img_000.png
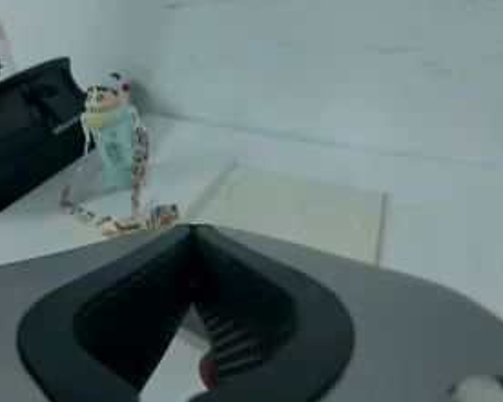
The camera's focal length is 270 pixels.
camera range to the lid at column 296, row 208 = 15.0 in
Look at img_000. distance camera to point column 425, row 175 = 19.9 in
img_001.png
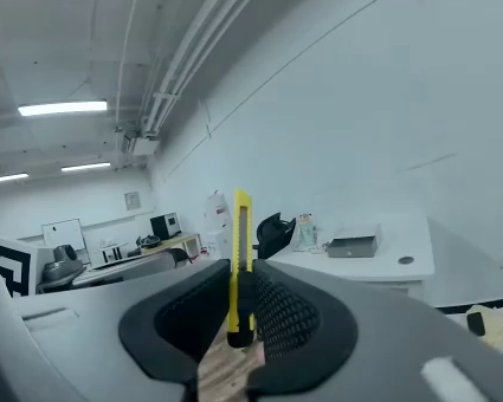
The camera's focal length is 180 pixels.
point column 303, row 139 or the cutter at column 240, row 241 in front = The cutter at column 240, row 241
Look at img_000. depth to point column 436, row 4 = 13.1 in
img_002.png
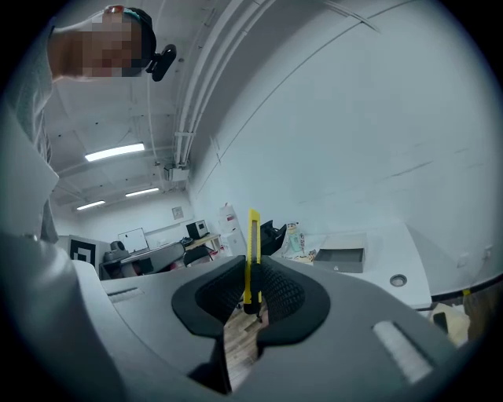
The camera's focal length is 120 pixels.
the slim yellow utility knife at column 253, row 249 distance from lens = 4.2 in
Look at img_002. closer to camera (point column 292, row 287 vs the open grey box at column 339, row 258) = Point column 292, row 287
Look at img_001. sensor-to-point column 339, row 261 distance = 34.1 in
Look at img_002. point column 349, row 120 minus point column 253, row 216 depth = 17.9 in
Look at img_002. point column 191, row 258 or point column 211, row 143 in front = Point column 191, row 258
